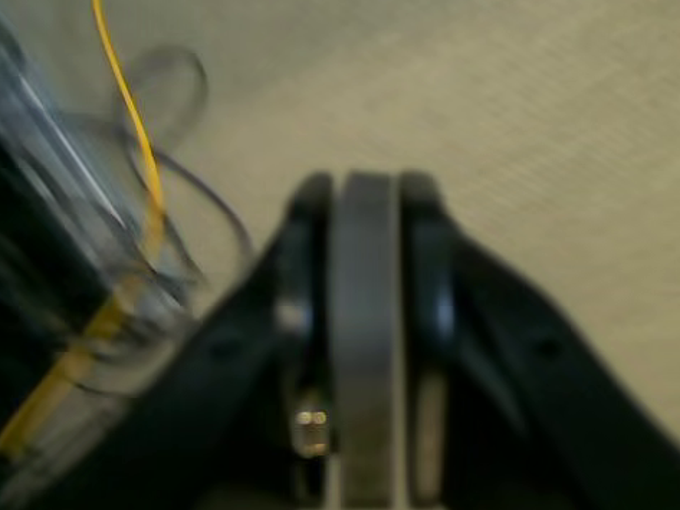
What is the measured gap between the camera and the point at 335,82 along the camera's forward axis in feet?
1.08

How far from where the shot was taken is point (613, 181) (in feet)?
1.17

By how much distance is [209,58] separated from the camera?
32.3cm

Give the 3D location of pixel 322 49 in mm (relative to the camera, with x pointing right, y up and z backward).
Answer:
(-6, 84, -324)

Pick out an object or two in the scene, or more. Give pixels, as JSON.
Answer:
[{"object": "yellow cable", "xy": [120, 85]}]

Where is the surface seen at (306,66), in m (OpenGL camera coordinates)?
(-0.013, 0.077, -0.327)

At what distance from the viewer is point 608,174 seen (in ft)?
1.17

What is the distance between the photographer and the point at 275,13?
31.7cm

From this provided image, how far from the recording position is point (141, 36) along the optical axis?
1.040ft

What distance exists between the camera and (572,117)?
13.51 inches

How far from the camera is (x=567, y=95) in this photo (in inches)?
13.36
